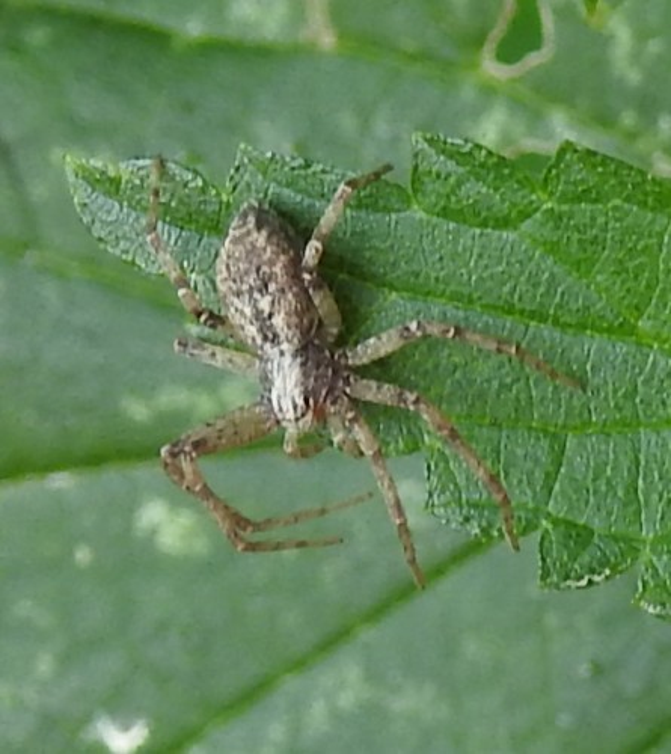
[request] Is the separation between the spider @ <303, 367> and the camera under 0.035 meters?
Options: No | Yes
[reply] No
[request] Is the separation between the point at <460, 619> and the camera under 0.02 meters?
Options: No | Yes
[reply] No
[request] Is the separation between the point at <97, 24> and the camera under 0.032 meters?
Options: Yes | No
[reply] No
[request] Is the separation between the point at <235, 53> and the camera under 0.03 meters?
Options: Yes | No
[reply] No
[request] Is the separation between the point at <162, 49> and the camera under 0.042 meters?
Options: Yes | No
[reply] No
